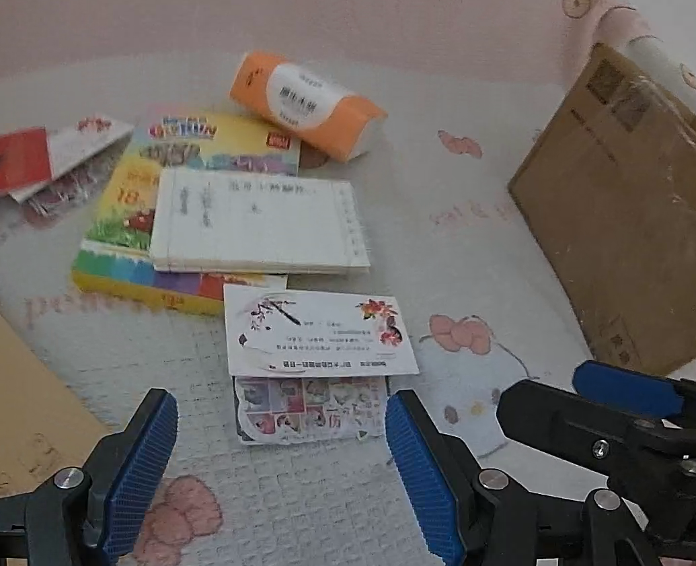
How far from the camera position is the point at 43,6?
0.865ft

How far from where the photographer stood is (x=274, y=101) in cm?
29.0

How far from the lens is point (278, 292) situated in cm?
23.5

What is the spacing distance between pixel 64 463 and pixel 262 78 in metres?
0.285

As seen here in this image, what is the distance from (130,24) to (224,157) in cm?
22.5

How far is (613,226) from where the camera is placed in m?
0.303

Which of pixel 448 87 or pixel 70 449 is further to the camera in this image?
pixel 448 87

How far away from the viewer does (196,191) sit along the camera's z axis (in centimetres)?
24.8

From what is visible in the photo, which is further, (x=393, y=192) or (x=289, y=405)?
(x=393, y=192)

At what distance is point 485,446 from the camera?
0.251m

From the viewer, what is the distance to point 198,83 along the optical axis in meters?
0.350

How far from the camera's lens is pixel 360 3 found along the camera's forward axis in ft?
1.426

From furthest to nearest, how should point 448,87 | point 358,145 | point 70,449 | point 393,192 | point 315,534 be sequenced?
1. point 448,87
2. point 393,192
3. point 358,145
4. point 315,534
5. point 70,449

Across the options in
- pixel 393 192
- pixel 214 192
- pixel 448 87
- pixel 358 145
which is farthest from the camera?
pixel 448 87

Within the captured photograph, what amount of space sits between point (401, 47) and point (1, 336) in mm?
542

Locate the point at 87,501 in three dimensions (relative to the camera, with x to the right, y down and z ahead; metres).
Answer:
(-0.052, 0.045, 0.064)

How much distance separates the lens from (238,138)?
30.3 centimetres

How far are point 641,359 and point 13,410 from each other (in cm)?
43.2

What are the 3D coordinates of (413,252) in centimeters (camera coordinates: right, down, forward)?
(5.2, -2.4, 32.2)

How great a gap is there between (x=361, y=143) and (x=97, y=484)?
0.296 meters

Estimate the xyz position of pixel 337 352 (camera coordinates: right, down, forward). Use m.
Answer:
(-0.005, 0.038, 0.227)

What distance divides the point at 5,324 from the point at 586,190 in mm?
441
